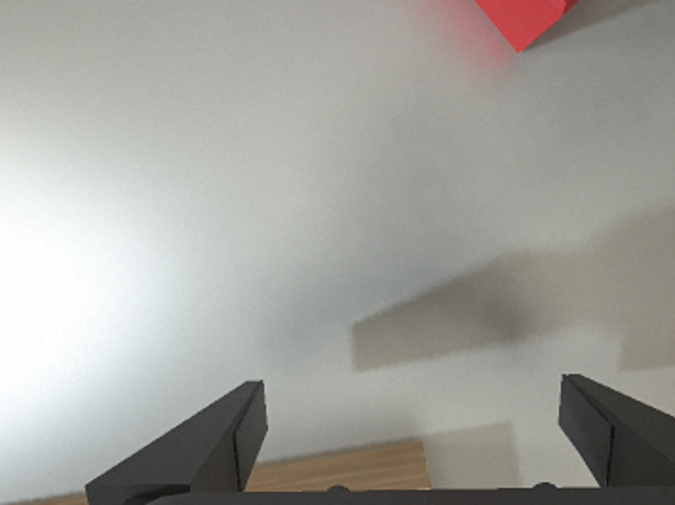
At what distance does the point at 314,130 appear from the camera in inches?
4.97

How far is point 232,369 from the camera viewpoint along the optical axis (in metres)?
0.145

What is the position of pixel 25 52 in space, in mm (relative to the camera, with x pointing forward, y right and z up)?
(131, -93, 60)

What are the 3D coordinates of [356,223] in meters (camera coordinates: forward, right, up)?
(0.130, 0.006, 0.009)

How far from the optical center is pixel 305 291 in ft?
0.448

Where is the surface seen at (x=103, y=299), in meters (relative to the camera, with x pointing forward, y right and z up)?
(0.145, -0.079, -0.016)

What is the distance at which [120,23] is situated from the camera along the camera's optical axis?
127mm

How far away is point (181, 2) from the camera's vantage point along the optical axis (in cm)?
12.4

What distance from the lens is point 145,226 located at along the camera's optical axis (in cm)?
13.8

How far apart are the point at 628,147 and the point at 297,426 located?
5.56 inches

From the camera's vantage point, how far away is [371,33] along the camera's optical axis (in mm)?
119

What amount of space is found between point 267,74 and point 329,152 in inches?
1.14

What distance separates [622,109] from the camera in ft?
0.379

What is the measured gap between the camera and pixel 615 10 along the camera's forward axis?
0.111 meters
